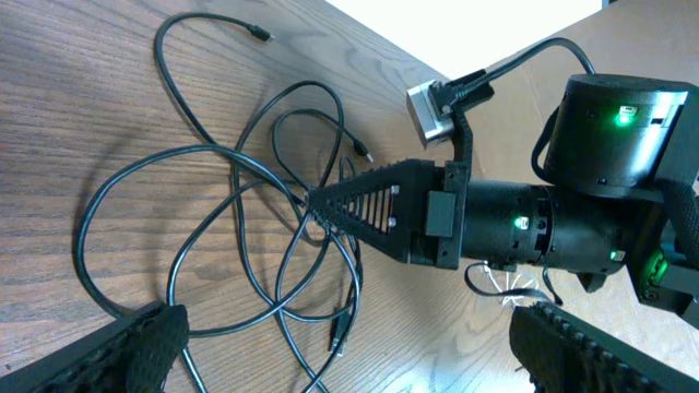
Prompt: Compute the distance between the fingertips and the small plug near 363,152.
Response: 0.388m in a straight line.

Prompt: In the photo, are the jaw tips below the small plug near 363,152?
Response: Yes.

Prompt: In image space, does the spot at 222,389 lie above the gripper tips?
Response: No.

